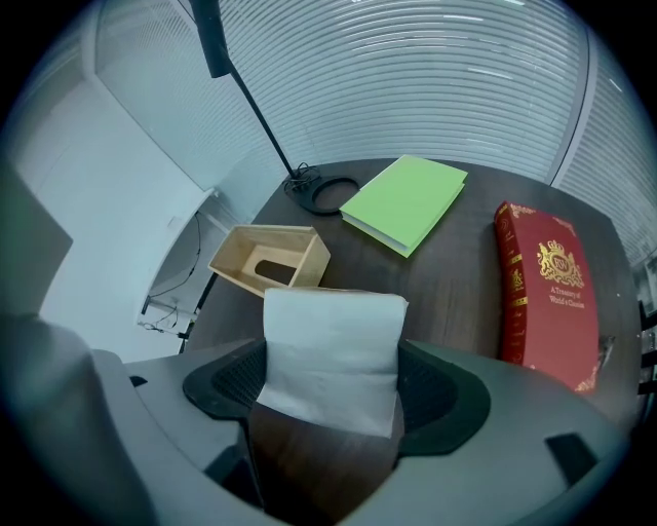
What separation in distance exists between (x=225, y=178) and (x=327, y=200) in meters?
1.001

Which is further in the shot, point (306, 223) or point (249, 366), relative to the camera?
point (306, 223)

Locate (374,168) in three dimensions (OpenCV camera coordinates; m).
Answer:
(0.121, -0.255, 0.370)

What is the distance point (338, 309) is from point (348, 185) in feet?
1.205

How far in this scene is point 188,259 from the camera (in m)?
1.170

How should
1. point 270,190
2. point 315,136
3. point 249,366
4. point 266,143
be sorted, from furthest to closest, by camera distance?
1. point 270,190
2. point 266,143
3. point 315,136
4. point 249,366

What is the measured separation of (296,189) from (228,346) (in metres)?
0.437

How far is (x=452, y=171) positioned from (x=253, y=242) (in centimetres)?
48.1

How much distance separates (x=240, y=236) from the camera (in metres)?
0.333

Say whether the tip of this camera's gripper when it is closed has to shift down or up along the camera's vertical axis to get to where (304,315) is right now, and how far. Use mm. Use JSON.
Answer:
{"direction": "up", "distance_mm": 25}

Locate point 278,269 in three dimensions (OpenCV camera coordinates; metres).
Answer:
(-0.104, 0.012, 0.312)

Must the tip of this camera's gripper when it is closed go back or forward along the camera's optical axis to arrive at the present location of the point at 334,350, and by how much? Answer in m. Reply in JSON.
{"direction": "back", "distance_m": 0.032}

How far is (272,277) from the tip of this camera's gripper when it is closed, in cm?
23.1

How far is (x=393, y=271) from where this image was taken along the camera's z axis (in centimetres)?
22.9

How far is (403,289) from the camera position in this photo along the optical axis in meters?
0.212

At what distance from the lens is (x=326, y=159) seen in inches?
23.00

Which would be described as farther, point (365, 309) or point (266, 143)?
point (266, 143)

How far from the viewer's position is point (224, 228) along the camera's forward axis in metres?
1.365

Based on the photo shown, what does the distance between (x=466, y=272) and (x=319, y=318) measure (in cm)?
23.5

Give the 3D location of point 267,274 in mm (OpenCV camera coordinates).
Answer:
(-132, 23, 318)

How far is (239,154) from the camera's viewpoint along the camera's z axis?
26.59 inches

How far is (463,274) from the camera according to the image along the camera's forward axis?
0.186 m

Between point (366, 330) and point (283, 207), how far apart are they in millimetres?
431

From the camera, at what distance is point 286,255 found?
1.051ft

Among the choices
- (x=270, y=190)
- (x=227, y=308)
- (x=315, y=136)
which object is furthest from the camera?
(x=270, y=190)

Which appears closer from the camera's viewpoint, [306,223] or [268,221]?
[306,223]

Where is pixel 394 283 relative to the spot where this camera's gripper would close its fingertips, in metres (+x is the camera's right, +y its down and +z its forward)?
(0.105, -0.024, 0.114)
